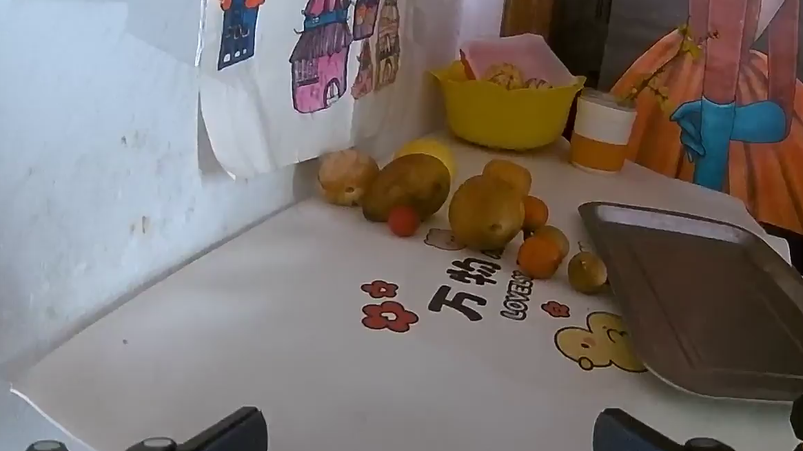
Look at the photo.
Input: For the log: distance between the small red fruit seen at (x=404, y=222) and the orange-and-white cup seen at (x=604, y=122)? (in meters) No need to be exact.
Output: 0.38 meters
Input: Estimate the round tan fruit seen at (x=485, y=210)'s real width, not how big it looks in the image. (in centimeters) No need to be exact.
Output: 5 centimeters
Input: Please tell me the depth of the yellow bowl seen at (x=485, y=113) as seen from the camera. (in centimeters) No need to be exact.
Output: 62 centimeters
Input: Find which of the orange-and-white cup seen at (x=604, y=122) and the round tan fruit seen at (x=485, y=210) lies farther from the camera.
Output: The orange-and-white cup
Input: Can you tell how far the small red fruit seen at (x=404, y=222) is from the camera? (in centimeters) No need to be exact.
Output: 37 centimeters
